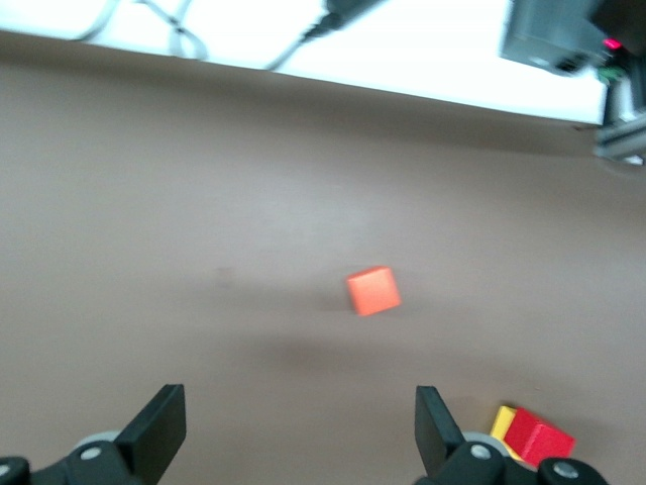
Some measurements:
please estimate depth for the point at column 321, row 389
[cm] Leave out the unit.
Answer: 52.9
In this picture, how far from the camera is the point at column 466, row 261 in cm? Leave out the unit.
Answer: 53.6
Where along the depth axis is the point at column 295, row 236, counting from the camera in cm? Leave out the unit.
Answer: 52.4
